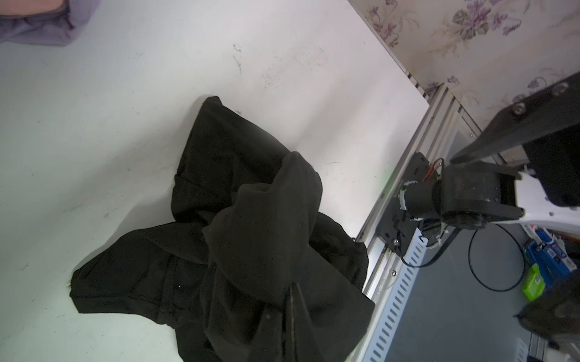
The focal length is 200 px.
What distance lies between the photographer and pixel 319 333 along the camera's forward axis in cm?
11.5

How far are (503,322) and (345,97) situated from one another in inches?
22.72

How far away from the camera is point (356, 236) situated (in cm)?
35.0

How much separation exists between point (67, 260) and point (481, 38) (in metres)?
0.752

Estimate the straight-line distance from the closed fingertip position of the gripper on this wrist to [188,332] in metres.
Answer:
0.210

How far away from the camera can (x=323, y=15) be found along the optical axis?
0.400 meters

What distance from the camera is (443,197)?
0.301 m

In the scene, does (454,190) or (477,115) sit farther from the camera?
(477,115)

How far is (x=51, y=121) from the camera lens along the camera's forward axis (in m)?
0.227

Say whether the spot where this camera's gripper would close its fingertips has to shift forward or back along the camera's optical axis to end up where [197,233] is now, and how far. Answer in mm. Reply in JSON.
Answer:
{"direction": "forward", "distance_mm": 130}

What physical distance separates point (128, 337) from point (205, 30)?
38.7 cm

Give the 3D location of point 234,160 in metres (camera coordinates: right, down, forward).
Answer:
(-0.067, -0.021, 0.263)

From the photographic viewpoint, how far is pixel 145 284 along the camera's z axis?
8.61 inches

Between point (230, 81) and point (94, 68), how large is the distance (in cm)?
16.2

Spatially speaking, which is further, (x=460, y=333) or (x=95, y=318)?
(x=460, y=333)

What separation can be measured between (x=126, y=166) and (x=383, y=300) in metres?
0.427

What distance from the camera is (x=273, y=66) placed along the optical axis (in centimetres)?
34.2

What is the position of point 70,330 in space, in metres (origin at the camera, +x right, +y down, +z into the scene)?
(-0.220, 0.145, 0.208)

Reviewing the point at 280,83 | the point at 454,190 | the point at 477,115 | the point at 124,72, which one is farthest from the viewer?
the point at 477,115

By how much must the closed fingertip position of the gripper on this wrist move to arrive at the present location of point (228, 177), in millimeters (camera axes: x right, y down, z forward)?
(-73, -52, 164)

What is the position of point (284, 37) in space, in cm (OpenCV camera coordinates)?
(-0.3, -23.1, 35.8)

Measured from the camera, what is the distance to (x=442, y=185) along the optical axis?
1.011 ft

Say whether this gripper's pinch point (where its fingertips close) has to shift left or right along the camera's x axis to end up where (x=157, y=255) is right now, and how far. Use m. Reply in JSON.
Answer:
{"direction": "left", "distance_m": 0.138}

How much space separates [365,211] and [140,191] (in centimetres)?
34.3

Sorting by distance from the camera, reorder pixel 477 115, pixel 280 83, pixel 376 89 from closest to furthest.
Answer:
pixel 280 83
pixel 376 89
pixel 477 115

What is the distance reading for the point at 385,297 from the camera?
1.142 ft

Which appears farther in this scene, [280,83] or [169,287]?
[280,83]
